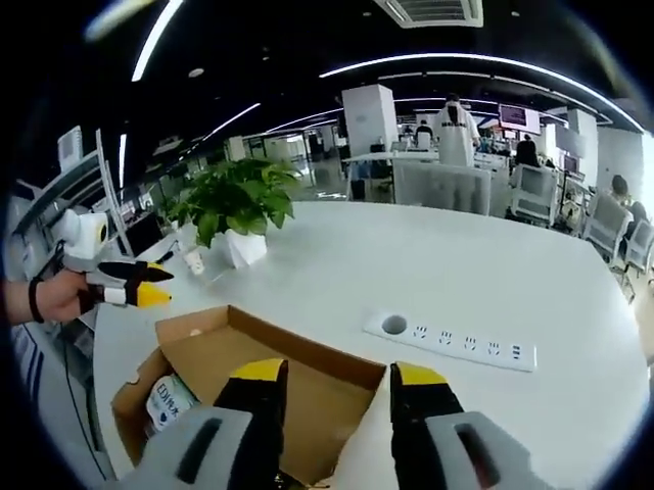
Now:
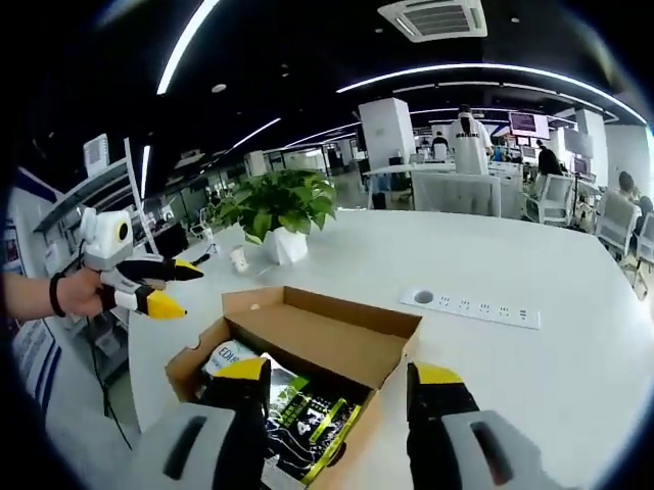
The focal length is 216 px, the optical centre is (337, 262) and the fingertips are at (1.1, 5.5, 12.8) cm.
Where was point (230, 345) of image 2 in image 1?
[167, 381]
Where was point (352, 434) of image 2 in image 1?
out of view
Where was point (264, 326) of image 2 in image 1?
[199, 361]
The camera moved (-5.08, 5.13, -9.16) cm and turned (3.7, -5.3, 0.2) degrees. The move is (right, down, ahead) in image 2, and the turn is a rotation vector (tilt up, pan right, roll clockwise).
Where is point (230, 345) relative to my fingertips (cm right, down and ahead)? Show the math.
In image 1: (167, 381)
Lens distortion: too large to triangulate
Estimated depth ≈ 30.4 cm
Right of the camera ≈ -17.5 cm
Down from the camera ≈ 13.6 cm
From the fingertips = (right, down, depth) - fingertips = (-17.5, 13.6, 30.4) - (1.1, 5.5, 12.8) = (-18.6, 8.1, 17.6) cm
Between the fingers? no
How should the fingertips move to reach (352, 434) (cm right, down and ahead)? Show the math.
In image 1: out of view, so can't triangulate
Estimated depth ≈ 14.2 cm
Right of the camera ≈ 1.3 cm
Down from the camera ≈ 14.8 cm
From the fingertips = (right, down, depth) - fingertips = (1.3, 14.8, 14.2) - (1.1, 5.5, 12.8) = (0.2, 9.3, 1.4) cm
Between the fingers? no
